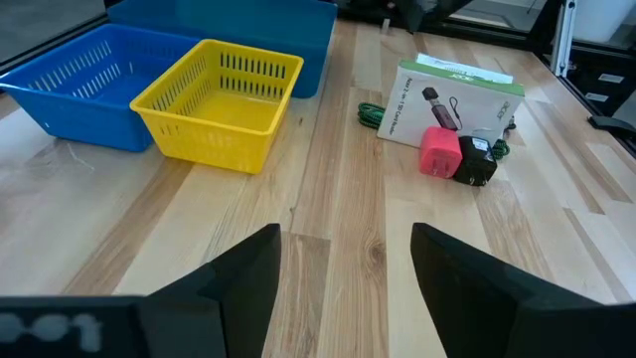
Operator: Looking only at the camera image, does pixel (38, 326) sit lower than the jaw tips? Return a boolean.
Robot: True.
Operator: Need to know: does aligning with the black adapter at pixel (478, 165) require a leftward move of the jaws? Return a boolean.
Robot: False
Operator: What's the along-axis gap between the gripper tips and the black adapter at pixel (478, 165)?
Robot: Something like 18.8 cm.
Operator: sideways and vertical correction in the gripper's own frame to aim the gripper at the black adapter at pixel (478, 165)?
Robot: It's 13.5 cm right and 3.1 cm down in the gripper's frame.
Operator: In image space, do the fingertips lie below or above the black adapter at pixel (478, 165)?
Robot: In the image, the fingertips are below the black adapter at pixel (478, 165).
